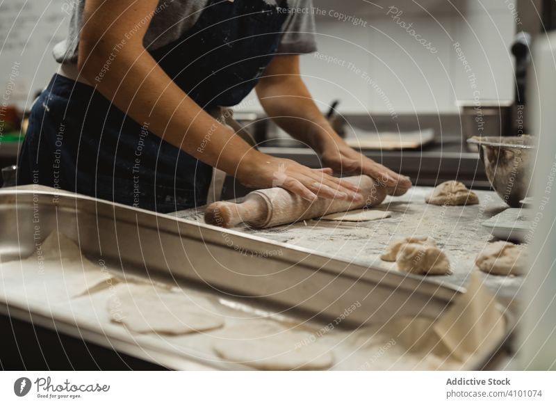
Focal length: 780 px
**Planning a pinch grasp: is the wooden rolling pin @ [288, 206] narrower than the 0.12 metres finger gap? Return JSON.**
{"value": true}

**Between the wooden rolling pin @ [288, 206] and the metal mixing bowl @ [507, 165], what's the distance (m)? Return JSON.**
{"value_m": 0.40}

**What distance separates the metal mixing bowl @ [507, 165] from the camera (m)? Return JSON.**
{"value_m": 1.38}

